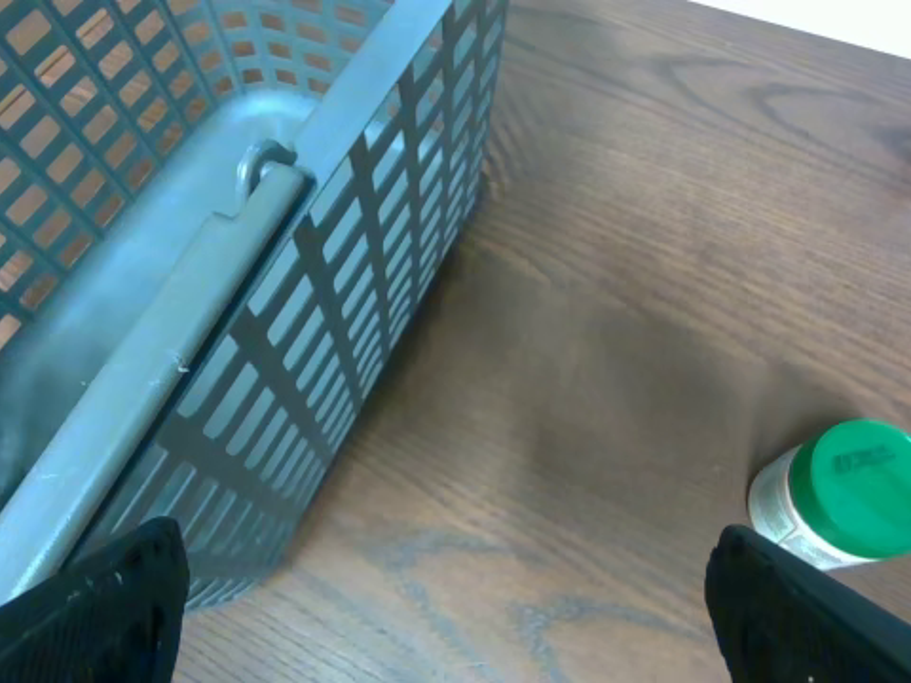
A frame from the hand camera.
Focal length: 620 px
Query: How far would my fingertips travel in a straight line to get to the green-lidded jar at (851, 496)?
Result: Something like 0.285m.
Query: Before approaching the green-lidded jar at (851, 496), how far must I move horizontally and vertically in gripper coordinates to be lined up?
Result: Go 0.196m right and 0.126m down.
